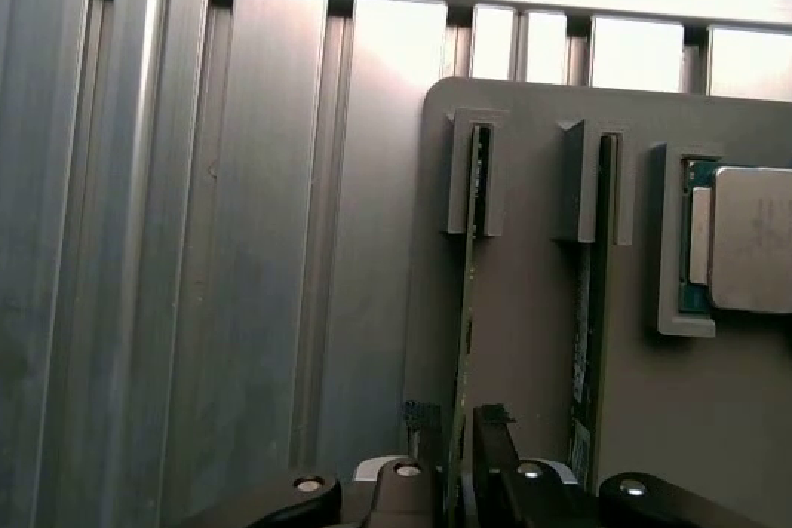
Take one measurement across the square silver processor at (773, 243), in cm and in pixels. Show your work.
Actual span ≈ 4.2 cm
Opposite edges: (771, 311), (776, 169)
Apparent span = √((776 − 771)² + (311 − 169)²) = 142 px
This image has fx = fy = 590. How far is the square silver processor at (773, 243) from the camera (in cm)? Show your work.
Distance = focal length × actual span ÷ apparent span = 590 × 4.2 ÷ 142 = 17.5 cm
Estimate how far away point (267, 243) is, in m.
0.189
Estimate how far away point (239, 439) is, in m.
0.185
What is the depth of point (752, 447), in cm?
18.1
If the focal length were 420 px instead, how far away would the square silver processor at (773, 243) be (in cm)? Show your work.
Distance = focal length × actual span ÷ apparent span = 420 × 4.2 ÷ 142 = 12.4 cm
